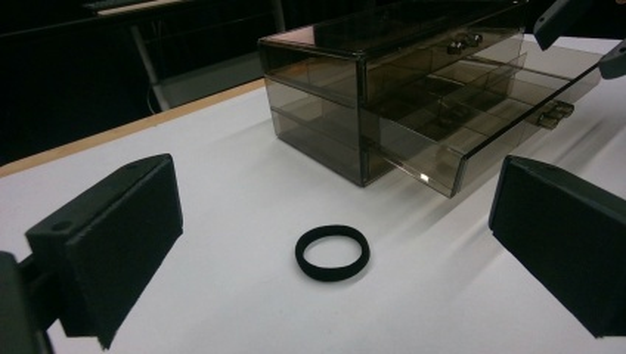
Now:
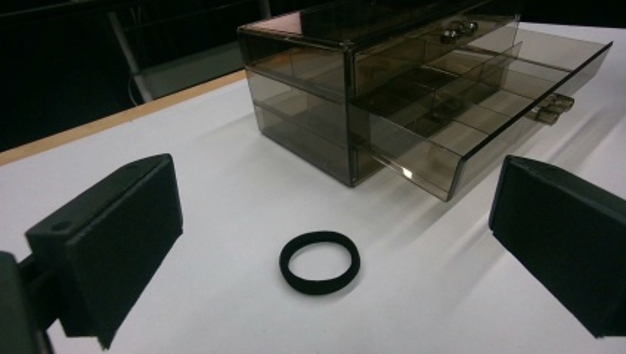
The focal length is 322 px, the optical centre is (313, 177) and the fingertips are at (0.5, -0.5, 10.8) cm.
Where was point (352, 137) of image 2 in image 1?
[363, 140]
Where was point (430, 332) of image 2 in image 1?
[434, 315]
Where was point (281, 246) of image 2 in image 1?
[296, 239]
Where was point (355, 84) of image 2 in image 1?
[366, 91]
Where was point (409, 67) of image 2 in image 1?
[417, 76]
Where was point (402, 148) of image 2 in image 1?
[412, 150]
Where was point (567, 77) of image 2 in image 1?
[567, 85]
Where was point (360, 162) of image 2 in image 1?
[371, 164]
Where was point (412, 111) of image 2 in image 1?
[420, 116]
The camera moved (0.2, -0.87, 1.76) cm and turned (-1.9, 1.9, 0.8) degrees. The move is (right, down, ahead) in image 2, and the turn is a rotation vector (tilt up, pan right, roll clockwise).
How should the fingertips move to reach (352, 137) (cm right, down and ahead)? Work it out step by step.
In image 1: (363, 140)
Lens distortion: small
Without the rotation = (363, 140) rotated by (1.9, -1.9, -0.8) degrees = (352, 129)
Parallax in y = 129 - 137 = -8 px, too small to triangulate
Depth ~ 21.8 cm
Right of the camera = (x - centre x) * depth / focal length = (352 - 313) * 21.8 / 322 = 2.6 cm
Down from the camera = (y - centre y) * depth / focal length = (137 - 177) * 21.8 / 322 = -2.7 cm
Offset = (right, down, depth) - fingertips = (2.6, -2.7, 21.8) - (0.5, -0.5, 10.8) = (2.1, -2.2, 11.0) cm
Is that point where the fingertips would close? no
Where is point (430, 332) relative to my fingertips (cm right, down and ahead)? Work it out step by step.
In image 1: (434, 315)
Lens distortion: small
Without the rotation = (434, 315) rotated by (1.9, -1.9, -0.8) degrees = (422, 299)
Parallax in y = 299 - 332 = -33 px
Pixels from centre = 299 - 177 = 122 px
Depth = (focal length * move down - pixels from centre * move ahead) / parallax = (322 * (-0.87) - 122 * 1.76) / (-33) = (-280.14 - 214.72) / (-33) = -494.86 / (-33) = 15.0 cm
Right of the camera = (x - centre x) * depth / focal length = (430 - 313) * 15.0 / 322 = 5.5 cm
Down from the camera = (y - centre y) * depth / focal length = (332 - 177) * 15.0 / 322 = 7.2 cm
Offset = (right, down, depth) - fingertips = (5.5, 7.2, 15.0) - (0.5, -0.5, 10.8) = (5.0, 7.7, 4.2) cm
Is that point where the fingertips would close? no
